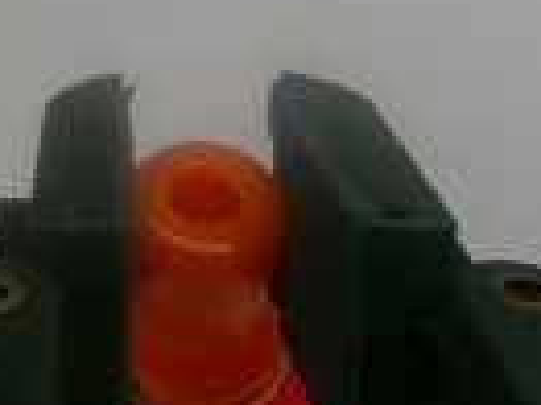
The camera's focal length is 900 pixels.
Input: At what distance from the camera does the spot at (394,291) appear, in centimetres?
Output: 7.7 centimetres
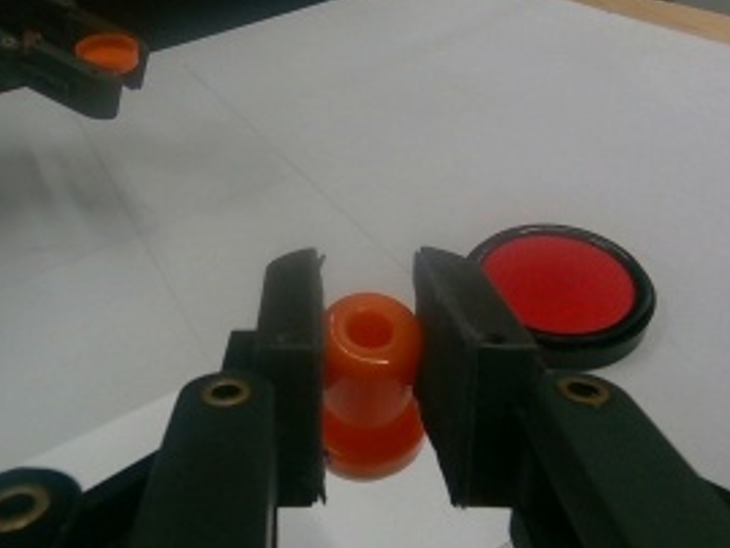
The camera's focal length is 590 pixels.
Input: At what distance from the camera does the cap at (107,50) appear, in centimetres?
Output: 25.3 centimetres
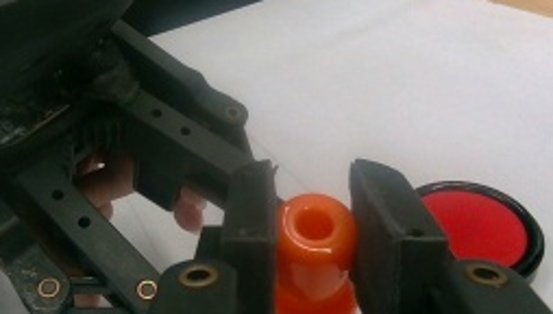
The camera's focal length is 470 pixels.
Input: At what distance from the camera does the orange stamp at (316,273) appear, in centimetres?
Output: 9.0 centimetres
